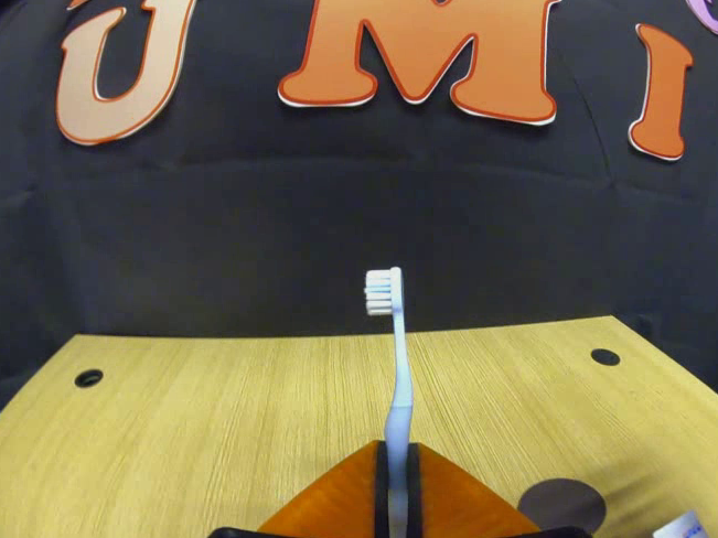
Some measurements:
Estimate how far from the lens the surface at x=205, y=159 is. Report lengths in cm. Answer: 42.8
What's the z-distance of the surface at x=149, y=441 from the camera (cm)? Answer: 33.2
What is the range offset of the surface at x=650, y=193 behind the surface at x=437, y=466 (cm)? Answer: 35.1
The surface at x=349, y=93 — depth (cm)? Answer: 39.8
Depth estimate for the surface at x=266, y=219, please. Report lengths in cm. Answer: 47.5
